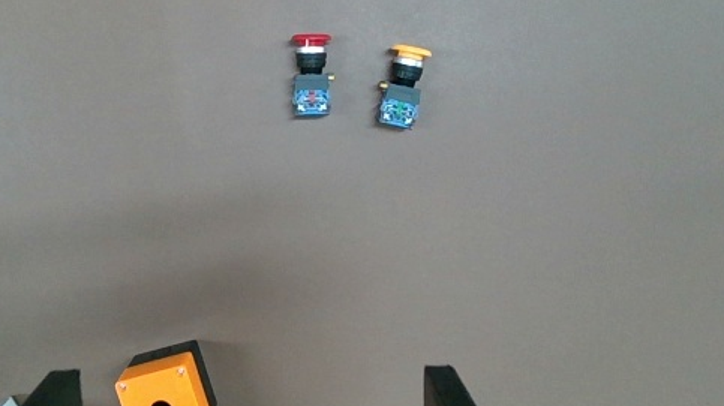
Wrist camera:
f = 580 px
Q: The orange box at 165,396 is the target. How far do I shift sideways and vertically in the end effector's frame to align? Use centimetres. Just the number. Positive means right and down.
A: -11, 20
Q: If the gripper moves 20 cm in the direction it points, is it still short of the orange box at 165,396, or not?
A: yes
